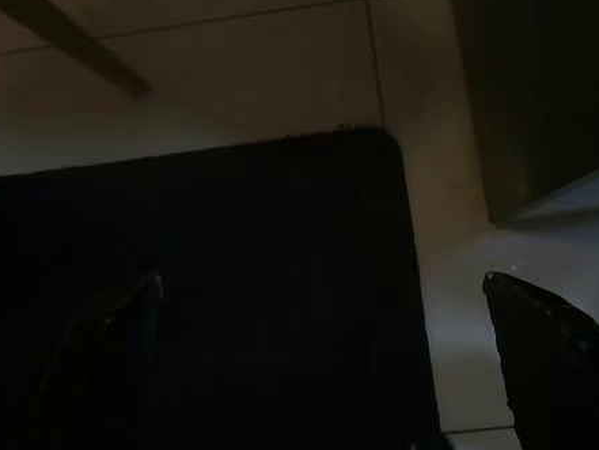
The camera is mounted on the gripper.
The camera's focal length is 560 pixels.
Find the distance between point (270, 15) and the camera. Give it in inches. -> Its depth is about 27.0in.
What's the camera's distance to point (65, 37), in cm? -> Point (65, 37) sits about 67.3cm away.
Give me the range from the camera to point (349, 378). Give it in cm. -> Approximately 62.4cm.
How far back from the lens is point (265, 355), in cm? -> I'd estimate 63.1cm.
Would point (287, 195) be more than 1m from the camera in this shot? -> no
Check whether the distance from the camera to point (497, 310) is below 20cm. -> yes
